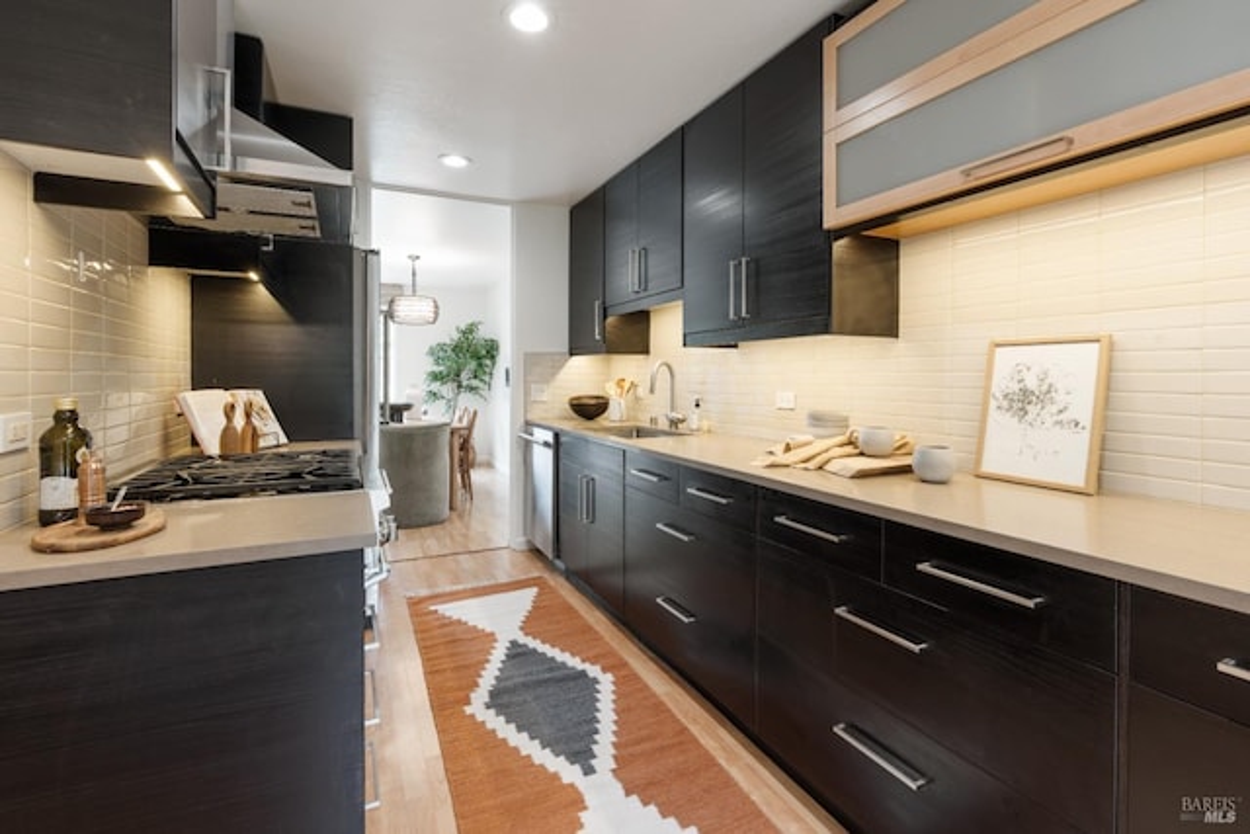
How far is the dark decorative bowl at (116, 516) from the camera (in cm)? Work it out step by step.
Opposite edges: (85, 520), (146, 513)
Actual size ≈ 11.7 cm
Apparent size = sqrt((146 - 85)^2 + (520 - 513)^2) = 61 px
Focal length ≈ 600 px
Depth = focal length * actual size / apparent size = 600 * 11.7 / 61 = 115.1 cm
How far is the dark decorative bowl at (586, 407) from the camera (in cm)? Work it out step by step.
Opposite edges: (568, 404), (609, 404)
Actual size ≈ 27.3 cm
Apparent size = 609 - 568 = 41 px
Depth = focal length * actual size / apparent size = 600 * 27.3 / 41 = 399.5 cm
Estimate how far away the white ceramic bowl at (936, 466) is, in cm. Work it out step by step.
Opposite edges: (912, 464), (955, 464)
Actual size ≈ 12.1 cm
Apparent size = 955 - 912 = 43 px
Depth = focal length * actual size / apparent size = 600 * 12.1 / 43 = 168.8 cm
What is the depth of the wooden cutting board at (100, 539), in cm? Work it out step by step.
Opposite edges: (30, 544), (166, 522)
Actual size ≈ 25.6 cm
Apparent size = sqrt((166 - 30)^2 + (544 - 522)^2) = 138 px
Depth = focal length * actual size / apparent size = 600 * 25.6 / 138 = 111.3 cm
